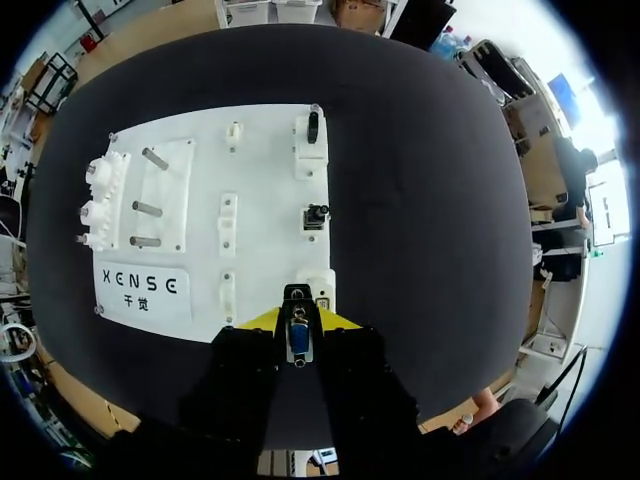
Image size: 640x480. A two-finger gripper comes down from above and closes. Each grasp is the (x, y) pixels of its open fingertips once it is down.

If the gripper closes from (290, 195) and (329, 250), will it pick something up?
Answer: Yes

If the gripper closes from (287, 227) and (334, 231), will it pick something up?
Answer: Yes

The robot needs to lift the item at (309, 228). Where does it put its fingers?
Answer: [[287, 222], [336, 222]]

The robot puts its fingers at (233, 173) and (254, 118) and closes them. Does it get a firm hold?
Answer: No

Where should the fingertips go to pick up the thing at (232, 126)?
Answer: [[220, 134], [251, 139]]

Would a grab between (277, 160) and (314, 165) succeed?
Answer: No

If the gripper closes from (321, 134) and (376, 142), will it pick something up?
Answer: No

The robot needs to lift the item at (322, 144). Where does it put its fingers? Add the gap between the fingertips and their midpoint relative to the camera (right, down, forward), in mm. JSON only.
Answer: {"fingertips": [[292, 135], [328, 139]], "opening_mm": 33, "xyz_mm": [2, -87, 178]}

